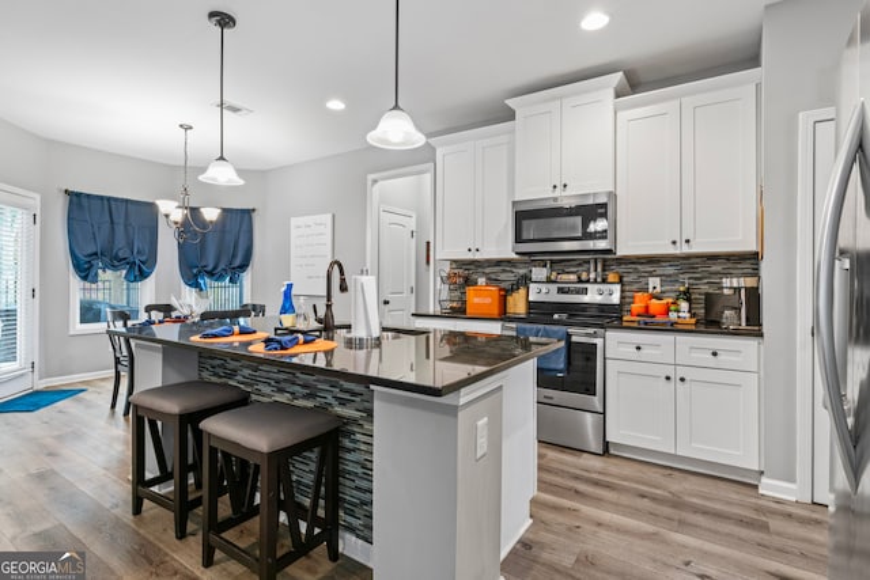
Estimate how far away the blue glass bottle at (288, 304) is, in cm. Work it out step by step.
Endpoints: (288, 281), (287, 327)
True size ≈ 24.0 cm
Size in the image = √((288 - 287)² + (327 - 281)²) = 46 px
Focal length ≈ 440 px
Depth = focal length × true size / size in the image = 440 × 24.0 / 46 = 229.6 cm
